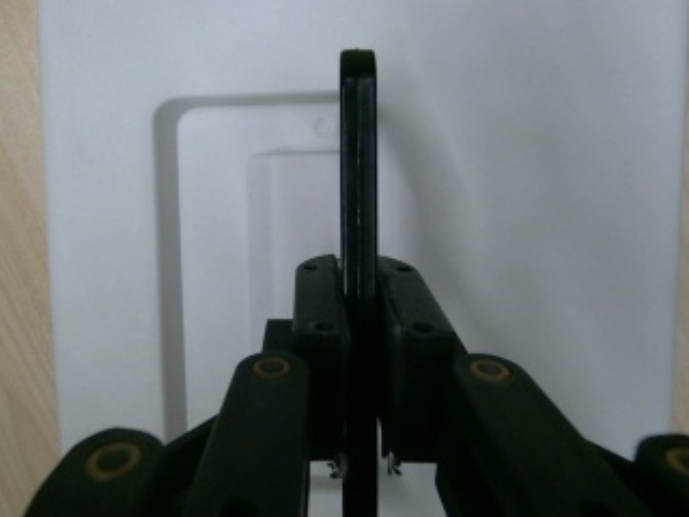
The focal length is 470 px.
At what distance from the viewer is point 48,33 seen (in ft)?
0.469

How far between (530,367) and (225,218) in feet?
0.374

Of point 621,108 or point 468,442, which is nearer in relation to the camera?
point 468,442

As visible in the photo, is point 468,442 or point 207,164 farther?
point 207,164

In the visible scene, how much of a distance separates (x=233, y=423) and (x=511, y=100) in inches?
5.36

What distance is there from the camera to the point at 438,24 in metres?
0.151

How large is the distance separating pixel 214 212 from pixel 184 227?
0.011 m

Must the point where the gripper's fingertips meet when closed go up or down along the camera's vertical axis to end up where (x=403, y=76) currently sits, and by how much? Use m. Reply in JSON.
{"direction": "up", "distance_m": 0.065}

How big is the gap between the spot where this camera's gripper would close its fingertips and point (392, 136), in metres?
0.063

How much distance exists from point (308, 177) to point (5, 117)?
10.6 centimetres

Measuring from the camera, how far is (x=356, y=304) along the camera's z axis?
0.090m

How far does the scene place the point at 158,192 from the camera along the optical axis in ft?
0.491

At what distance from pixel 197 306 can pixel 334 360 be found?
0.091 meters

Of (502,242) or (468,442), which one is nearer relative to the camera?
(468,442)

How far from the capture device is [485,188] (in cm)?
15.7

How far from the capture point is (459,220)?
15.7 centimetres

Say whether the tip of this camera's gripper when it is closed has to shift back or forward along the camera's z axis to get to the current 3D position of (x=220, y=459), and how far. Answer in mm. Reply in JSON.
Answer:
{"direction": "back", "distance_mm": 58}

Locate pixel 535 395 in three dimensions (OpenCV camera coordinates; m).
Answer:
(0.027, 0.019, 0.068)

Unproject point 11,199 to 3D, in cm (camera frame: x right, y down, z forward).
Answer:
(-11.4, -2.0, 15.0)

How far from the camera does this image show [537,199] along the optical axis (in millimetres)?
158

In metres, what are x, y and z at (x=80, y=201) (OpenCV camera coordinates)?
(-0.088, -0.019, 0.149)

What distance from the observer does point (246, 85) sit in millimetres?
147

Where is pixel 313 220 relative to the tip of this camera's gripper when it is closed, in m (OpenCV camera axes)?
(-0.009, -0.018, 0.033)

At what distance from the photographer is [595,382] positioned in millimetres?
164

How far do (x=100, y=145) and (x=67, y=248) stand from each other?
3.7 centimetres
